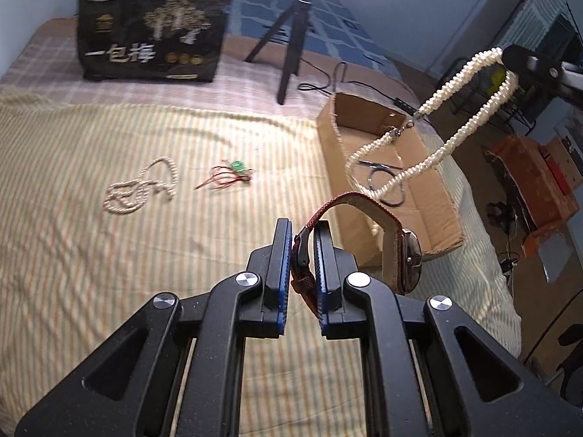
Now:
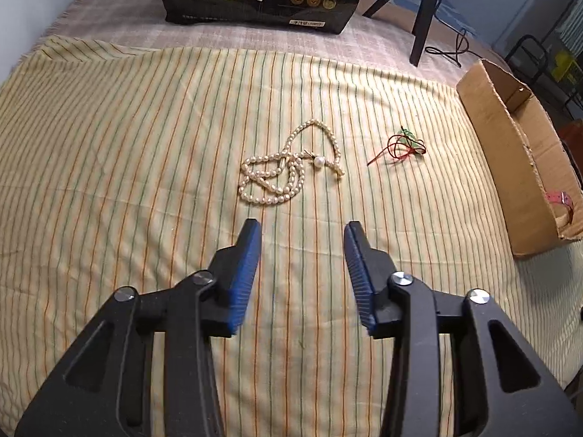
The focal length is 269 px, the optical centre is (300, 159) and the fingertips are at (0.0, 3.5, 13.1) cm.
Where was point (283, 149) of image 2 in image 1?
[137, 177]
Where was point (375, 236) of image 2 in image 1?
[190, 239]
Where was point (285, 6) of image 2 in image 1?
[163, 64]
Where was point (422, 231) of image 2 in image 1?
[234, 239]
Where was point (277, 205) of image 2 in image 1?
[127, 213]
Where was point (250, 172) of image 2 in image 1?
[114, 192]
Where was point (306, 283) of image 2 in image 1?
[137, 264]
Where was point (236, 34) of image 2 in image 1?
[127, 90]
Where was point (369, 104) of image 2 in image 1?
[211, 142]
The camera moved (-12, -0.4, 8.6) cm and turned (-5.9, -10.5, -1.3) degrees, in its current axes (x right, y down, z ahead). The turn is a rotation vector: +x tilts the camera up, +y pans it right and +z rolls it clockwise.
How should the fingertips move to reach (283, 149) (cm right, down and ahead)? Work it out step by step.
In image 1: (137, 177)
Lens distortion: too large to triangulate
Estimated depth ≈ 20.4 cm
Right of the camera = (x − centre x) × depth / focal length = (283 − 300) × 20.4 / 269 = -1.3 cm
Down from the camera = (y − centre y) × depth / focal length = (149 − 159) × 20.4 / 269 = -0.8 cm
Offset = (right, down, depth) − fingertips = (-1.3, -0.8, 20.4) − (0.0, 3.5, 13.1) = (-1.3, -4.3, 7.3) cm
Between the fingers? no
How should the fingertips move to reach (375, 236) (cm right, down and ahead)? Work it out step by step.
In image 1: (190, 239)
Lens distortion: too large to triangulate
Estimated depth ≈ 18.5 cm
Right of the camera ≈ 5.5 cm
Down from the camera ≈ 5.6 cm
Offset = (right, down, depth) − fingertips = (5.5, 5.6, 18.5) − (0.0, 3.5, 13.1) = (5.5, 2.1, 5.4) cm
Between the fingers? no
